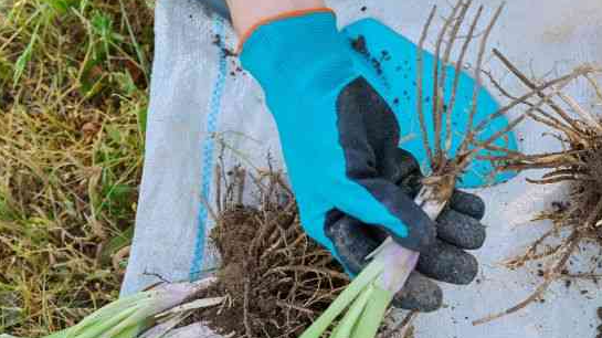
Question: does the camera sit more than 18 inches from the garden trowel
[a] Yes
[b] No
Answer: [a]

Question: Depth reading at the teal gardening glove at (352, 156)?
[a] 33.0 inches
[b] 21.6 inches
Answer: [a]

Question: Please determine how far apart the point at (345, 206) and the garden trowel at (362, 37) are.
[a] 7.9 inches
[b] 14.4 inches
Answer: [a]

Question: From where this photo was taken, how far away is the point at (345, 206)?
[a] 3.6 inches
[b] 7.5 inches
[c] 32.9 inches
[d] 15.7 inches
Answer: [c]

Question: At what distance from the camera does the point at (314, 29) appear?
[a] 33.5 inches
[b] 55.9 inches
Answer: [a]

